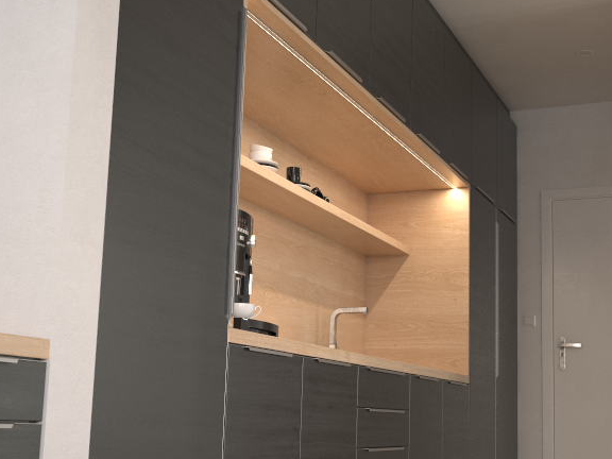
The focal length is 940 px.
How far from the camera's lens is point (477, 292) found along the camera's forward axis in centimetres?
522

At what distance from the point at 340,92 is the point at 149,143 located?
1536 mm

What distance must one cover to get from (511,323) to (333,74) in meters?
2.94

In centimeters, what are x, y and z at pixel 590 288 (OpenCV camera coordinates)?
(181, 38, 599)

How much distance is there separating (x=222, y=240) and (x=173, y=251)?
0.26 metres

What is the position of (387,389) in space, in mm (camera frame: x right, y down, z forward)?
(331, 651, 3814)

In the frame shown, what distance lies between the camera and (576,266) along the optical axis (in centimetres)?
605

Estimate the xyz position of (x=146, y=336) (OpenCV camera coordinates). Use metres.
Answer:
(-0.39, 0.26, 2.28)

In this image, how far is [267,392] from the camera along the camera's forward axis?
2846mm

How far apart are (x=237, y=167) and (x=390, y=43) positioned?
1.56 m

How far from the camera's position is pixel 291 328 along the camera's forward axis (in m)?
4.39

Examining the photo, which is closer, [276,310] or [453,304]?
[276,310]

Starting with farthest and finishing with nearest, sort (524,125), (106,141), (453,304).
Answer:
(524,125)
(453,304)
(106,141)

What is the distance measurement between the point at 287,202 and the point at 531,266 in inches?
104

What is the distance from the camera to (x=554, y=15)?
4923mm

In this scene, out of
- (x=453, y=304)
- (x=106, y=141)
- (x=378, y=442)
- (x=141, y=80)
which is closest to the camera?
(x=106, y=141)

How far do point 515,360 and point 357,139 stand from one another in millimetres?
2369

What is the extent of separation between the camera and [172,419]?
2365 millimetres

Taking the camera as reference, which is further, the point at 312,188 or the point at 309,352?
the point at 312,188

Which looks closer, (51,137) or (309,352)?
(51,137)

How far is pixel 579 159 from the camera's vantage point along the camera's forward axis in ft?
20.3

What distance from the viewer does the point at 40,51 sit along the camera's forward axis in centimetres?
213

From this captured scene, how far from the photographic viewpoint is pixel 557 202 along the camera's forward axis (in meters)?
6.18
